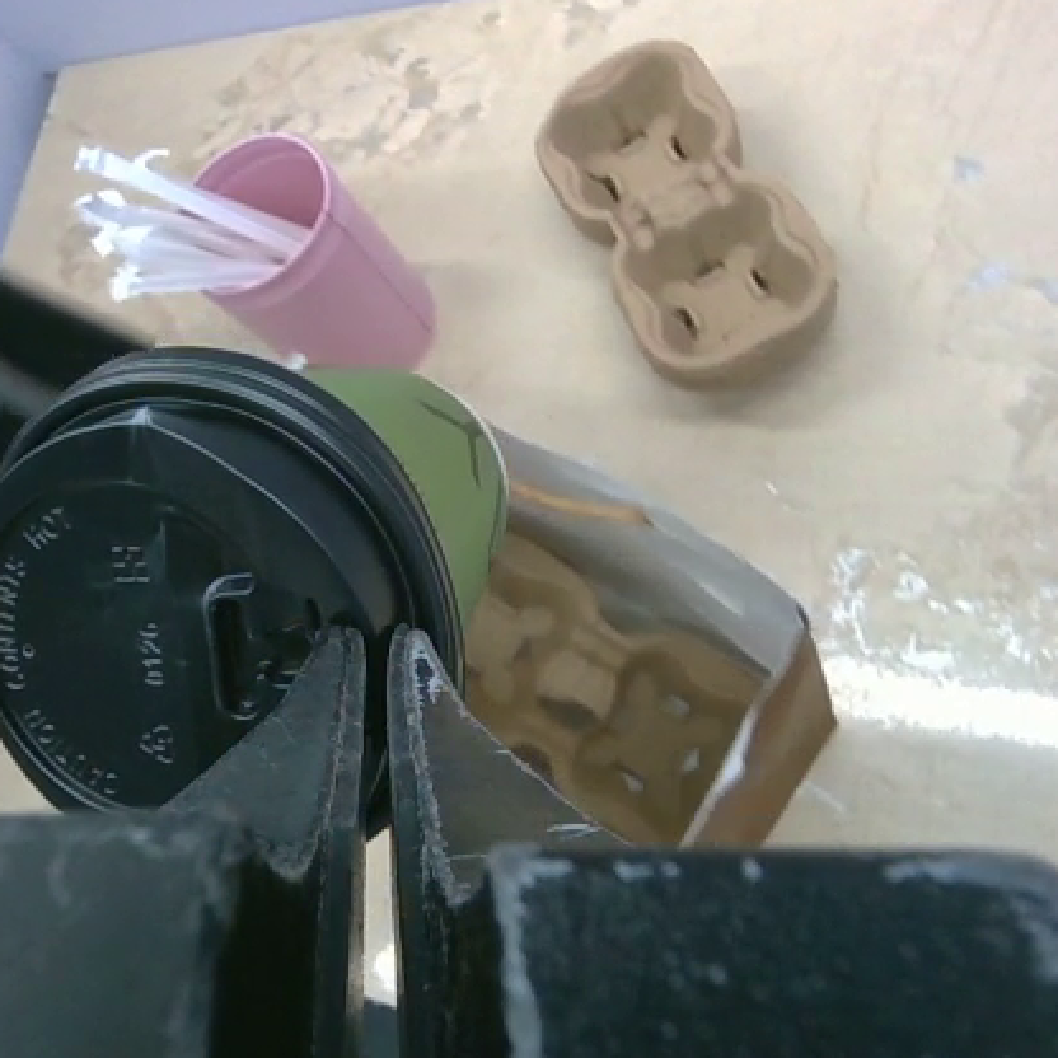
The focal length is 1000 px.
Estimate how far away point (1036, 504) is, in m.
0.503
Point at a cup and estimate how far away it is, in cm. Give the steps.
Location: (349, 306)
Edges: (242, 320), (370, 216)
Apparent size = √((370 - 242)² + (320 - 216)²) = 165 px
Actual size ≈ 9.7 cm
Distance from the camera = focal length · actual size / apparent size = 1000 · 9.7 / 165 = 58.8 cm
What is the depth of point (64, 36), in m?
0.910
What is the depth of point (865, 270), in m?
0.571
